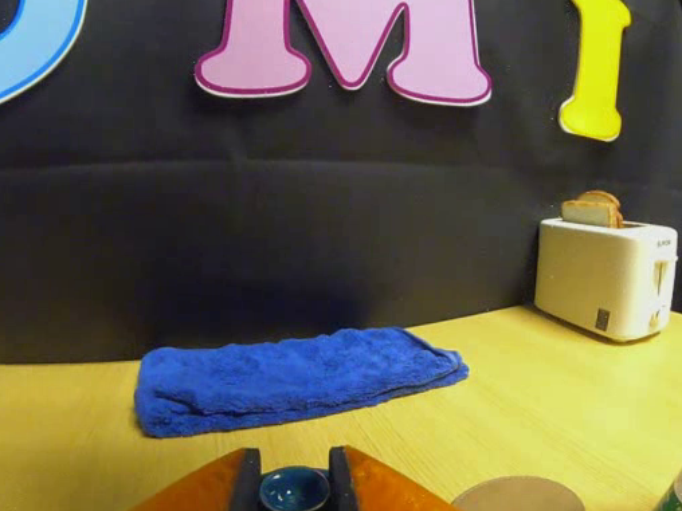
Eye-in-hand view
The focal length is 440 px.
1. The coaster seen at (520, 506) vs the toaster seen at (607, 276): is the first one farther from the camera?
No.
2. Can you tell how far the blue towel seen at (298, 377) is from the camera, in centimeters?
41.4 centimeters.
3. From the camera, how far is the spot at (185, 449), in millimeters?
309 millimeters.
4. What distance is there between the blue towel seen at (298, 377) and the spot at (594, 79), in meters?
0.607 meters.
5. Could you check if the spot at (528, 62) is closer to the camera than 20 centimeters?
No.
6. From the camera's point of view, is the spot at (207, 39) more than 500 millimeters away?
No.
